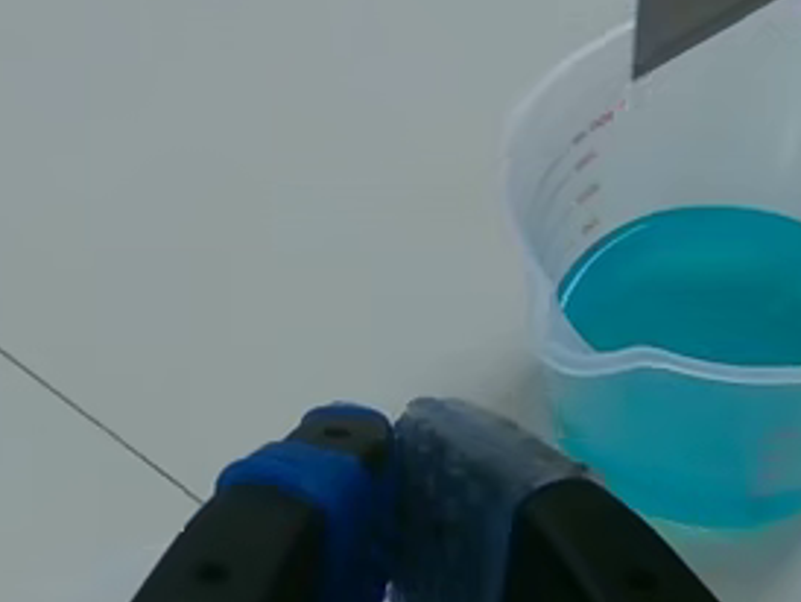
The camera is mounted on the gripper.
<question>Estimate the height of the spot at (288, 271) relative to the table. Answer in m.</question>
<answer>0.00 m</answer>
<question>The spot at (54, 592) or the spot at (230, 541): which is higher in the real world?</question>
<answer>The spot at (230, 541)</answer>
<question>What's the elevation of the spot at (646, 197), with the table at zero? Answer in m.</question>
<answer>0.04 m</answer>
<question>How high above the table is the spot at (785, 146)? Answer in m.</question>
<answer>0.05 m</answer>
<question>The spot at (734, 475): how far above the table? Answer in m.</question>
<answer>0.03 m</answer>
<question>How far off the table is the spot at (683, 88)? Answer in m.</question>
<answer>0.06 m</answer>
